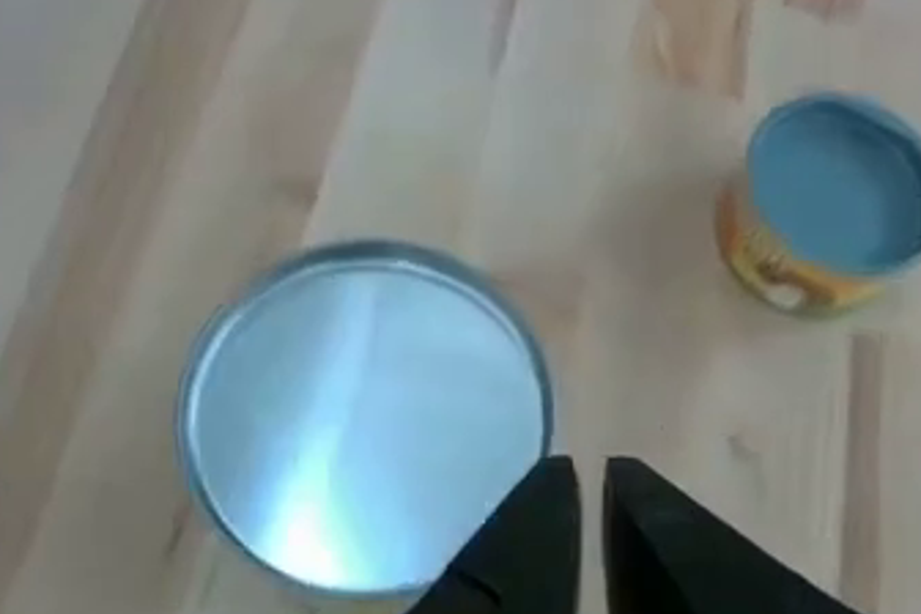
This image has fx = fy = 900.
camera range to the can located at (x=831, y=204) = 28 cm
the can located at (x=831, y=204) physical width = 6 cm
